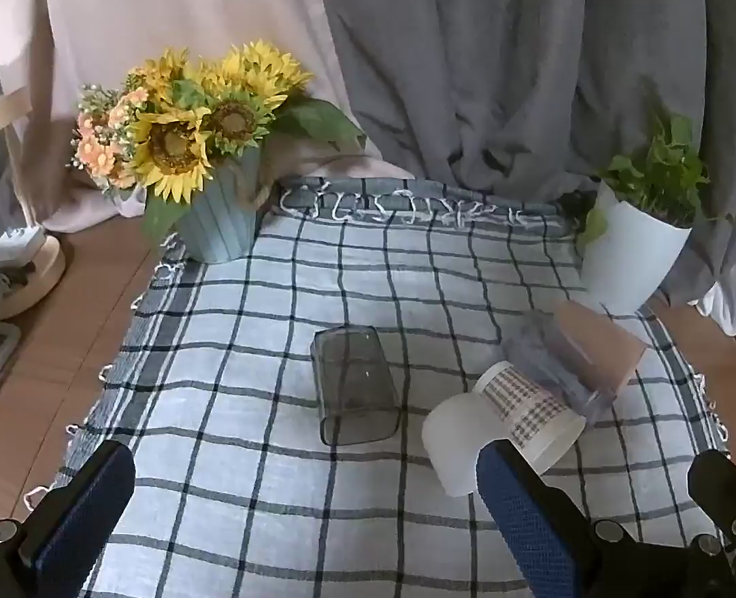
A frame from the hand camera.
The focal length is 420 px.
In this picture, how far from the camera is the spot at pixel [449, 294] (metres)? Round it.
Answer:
0.50 metres
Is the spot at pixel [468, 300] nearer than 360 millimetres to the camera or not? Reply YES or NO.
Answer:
NO
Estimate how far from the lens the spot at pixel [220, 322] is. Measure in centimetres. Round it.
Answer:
44 centimetres
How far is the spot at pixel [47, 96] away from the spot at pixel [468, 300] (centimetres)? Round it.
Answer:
72 centimetres
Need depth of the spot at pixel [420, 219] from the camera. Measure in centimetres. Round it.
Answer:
61 centimetres
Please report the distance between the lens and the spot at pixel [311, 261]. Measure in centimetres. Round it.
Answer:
53 centimetres
